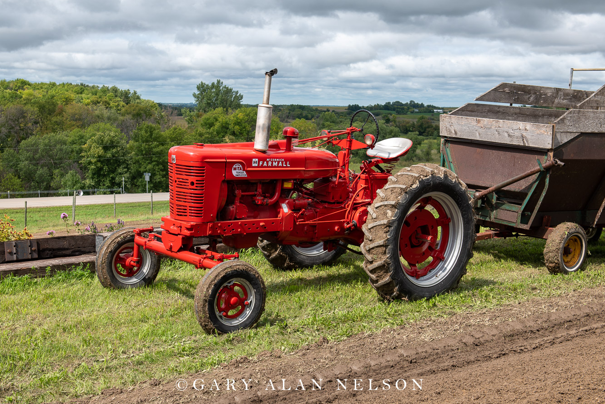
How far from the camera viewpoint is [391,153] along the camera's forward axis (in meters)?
6.45

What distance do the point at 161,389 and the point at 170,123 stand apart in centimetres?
7549

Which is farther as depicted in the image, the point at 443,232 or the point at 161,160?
the point at 161,160

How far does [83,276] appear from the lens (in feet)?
21.0

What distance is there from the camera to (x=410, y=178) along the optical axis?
5576 millimetres

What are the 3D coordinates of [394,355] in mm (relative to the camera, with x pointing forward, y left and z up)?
(4367, -763, -1272)

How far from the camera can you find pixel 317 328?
16.0ft

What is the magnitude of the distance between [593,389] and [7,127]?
67831mm

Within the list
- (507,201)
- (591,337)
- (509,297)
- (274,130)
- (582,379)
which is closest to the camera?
(582,379)

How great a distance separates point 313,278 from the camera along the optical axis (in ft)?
22.0

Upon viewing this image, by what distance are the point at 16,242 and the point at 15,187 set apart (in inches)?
2097

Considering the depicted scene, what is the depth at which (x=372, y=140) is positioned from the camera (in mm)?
6260

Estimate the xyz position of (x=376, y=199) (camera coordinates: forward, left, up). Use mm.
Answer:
(5563, -789, 29)

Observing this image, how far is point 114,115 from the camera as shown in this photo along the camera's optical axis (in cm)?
7053

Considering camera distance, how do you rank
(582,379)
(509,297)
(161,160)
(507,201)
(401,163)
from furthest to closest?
(161,160)
(401,163)
(507,201)
(509,297)
(582,379)

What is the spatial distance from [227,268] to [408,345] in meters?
1.72

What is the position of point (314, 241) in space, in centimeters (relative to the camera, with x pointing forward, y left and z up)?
(616, -14, -46)

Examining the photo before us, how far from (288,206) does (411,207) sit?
52.1 inches

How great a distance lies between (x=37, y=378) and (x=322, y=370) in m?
2.11

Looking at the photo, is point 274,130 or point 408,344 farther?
point 274,130

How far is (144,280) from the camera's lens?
6.09 metres

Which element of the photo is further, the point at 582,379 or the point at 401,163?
the point at 401,163

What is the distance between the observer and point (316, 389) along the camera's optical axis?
150 inches
